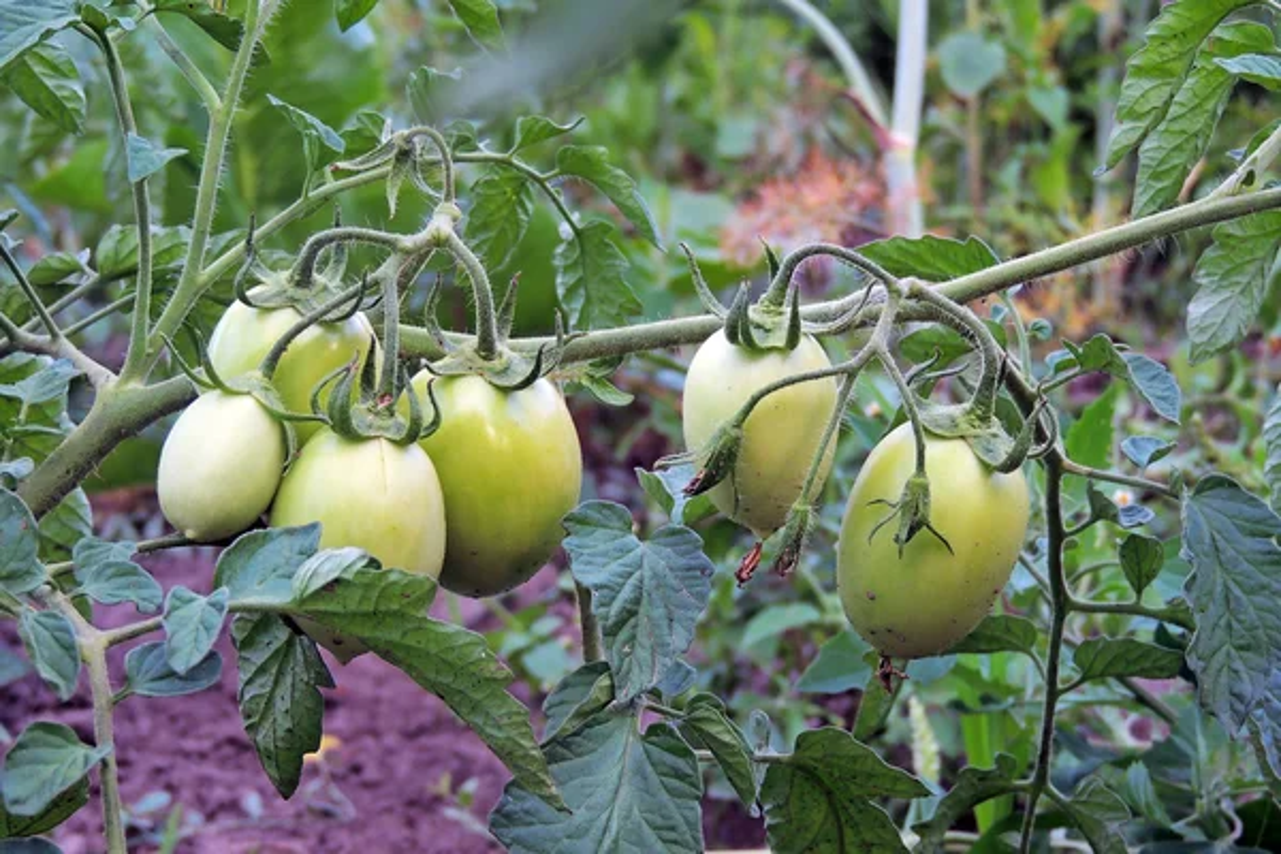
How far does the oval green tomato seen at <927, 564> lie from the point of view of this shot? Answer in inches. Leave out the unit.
21.9
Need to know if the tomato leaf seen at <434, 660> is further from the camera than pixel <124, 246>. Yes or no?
No
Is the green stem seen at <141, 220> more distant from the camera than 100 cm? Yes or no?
No
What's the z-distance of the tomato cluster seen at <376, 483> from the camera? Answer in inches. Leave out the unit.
21.1
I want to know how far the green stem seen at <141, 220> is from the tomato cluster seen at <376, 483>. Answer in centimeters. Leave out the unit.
12.8
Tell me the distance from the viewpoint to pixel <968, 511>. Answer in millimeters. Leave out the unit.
554
